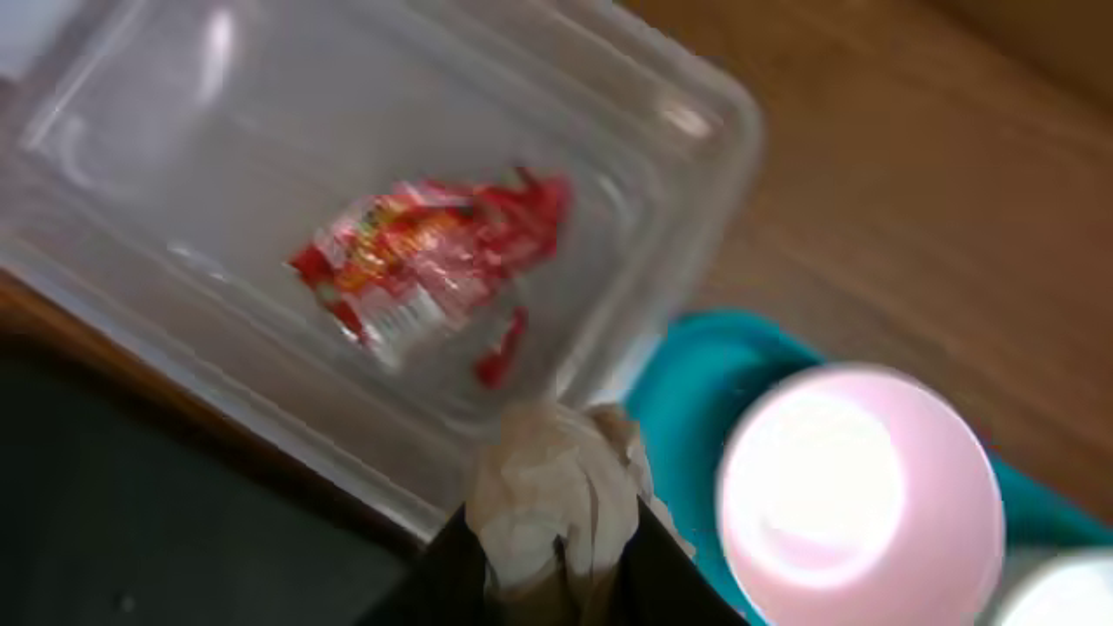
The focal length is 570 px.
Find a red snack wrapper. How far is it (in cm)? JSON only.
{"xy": [411, 261], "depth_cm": 26.9}
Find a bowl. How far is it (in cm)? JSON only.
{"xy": [859, 512], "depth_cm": 27.0}
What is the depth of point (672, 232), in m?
0.290
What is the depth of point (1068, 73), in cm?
29.8
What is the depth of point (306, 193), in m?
0.291
